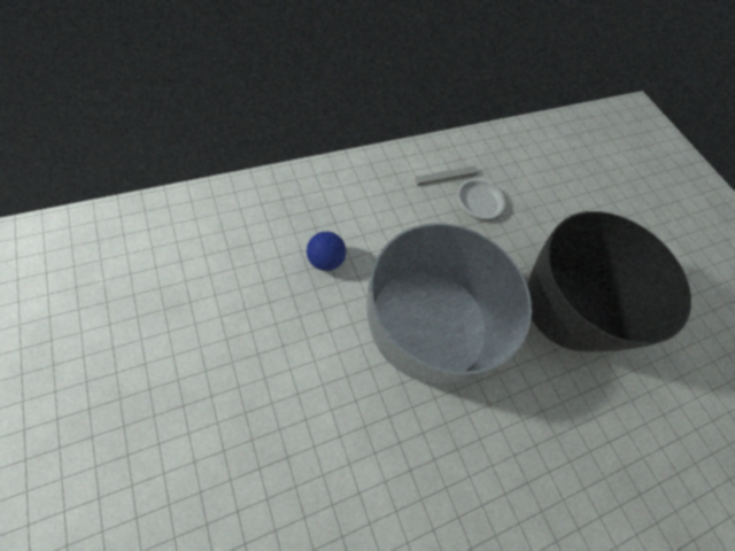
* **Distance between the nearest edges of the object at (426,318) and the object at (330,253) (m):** 0.041 metres
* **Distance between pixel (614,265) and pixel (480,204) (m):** 0.168 metres
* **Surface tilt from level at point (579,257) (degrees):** 73 degrees
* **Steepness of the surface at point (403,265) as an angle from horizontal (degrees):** 76 degrees
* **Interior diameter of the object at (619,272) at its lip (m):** 0.140 metres
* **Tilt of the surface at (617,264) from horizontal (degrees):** 75 degrees
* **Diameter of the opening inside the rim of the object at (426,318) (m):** 0.143 metres
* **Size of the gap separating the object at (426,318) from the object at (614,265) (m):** 0.025 metres
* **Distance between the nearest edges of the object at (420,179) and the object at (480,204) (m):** 0.011 metres
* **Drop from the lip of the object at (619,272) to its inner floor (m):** 0.083 metres
